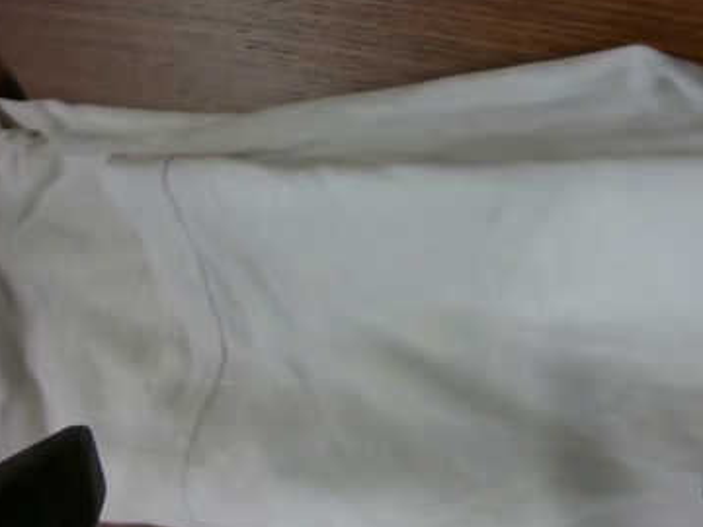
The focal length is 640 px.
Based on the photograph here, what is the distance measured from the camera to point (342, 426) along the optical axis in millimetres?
215

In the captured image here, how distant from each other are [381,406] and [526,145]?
0.314ft

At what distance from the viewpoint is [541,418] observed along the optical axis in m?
0.188

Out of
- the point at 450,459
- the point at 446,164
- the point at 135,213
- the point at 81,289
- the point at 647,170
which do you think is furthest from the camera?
the point at 81,289

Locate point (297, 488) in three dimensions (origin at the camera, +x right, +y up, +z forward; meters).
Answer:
(-0.017, -0.074, 0.214)

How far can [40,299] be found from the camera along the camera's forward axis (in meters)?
0.263

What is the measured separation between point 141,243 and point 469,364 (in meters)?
0.123

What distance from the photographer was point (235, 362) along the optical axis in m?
0.230

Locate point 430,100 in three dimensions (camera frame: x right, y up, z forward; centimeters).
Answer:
(2.4, 4.8, 18.3)

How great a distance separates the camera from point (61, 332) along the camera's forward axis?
26.0cm

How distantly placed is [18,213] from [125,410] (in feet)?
0.289

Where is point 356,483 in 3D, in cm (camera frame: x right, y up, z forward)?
(0.2, -7.1, 20.9)

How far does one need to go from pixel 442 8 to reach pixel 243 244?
0.317 feet

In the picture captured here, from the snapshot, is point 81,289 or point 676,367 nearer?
point 676,367

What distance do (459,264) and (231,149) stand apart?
0.087 m

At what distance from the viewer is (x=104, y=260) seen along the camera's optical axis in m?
0.245

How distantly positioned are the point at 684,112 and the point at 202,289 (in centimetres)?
16.2

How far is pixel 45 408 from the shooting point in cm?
26.7

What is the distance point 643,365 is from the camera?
171 mm

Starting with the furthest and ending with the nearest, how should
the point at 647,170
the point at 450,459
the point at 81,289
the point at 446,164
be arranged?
1. the point at 81,289
2. the point at 450,459
3. the point at 446,164
4. the point at 647,170

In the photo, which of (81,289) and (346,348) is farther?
(81,289)

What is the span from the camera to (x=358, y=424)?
0.213 metres

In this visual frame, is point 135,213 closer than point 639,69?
No
